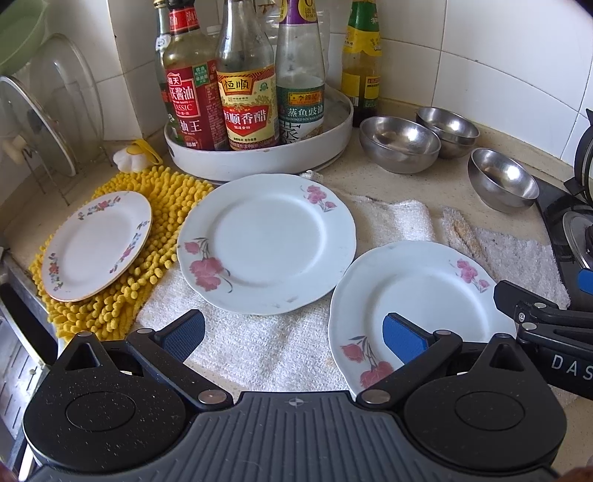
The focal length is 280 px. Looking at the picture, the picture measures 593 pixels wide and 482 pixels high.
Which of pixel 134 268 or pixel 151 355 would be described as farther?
pixel 134 268

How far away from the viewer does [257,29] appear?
21.3 cm

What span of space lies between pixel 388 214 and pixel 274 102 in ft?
0.587

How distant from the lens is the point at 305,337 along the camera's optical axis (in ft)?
0.695

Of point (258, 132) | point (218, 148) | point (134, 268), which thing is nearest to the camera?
point (134, 268)

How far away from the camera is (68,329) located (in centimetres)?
18.7

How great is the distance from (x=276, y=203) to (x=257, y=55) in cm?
16.3

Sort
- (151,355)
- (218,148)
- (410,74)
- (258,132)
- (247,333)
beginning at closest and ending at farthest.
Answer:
(151,355)
(247,333)
(258,132)
(218,148)
(410,74)

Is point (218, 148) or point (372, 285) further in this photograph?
point (218, 148)

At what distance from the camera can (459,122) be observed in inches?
14.86

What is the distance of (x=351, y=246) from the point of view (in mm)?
252

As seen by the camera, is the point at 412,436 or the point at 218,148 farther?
the point at 218,148

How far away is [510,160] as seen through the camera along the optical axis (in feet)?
0.995

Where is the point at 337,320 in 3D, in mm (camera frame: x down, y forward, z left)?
(53, 206, -32)

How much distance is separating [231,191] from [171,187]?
0.293 feet

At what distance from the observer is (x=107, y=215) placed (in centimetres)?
29.9

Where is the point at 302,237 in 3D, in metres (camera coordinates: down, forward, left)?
(-0.014, 0.271, -0.006)

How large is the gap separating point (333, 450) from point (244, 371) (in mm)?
167

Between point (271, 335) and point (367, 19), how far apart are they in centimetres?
44.4

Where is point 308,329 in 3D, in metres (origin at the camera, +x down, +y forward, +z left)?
(0.062, 0.216, -0.010)

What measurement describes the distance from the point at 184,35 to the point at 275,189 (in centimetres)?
20.7

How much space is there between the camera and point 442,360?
74 mm

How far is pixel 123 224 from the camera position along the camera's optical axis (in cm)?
28.8
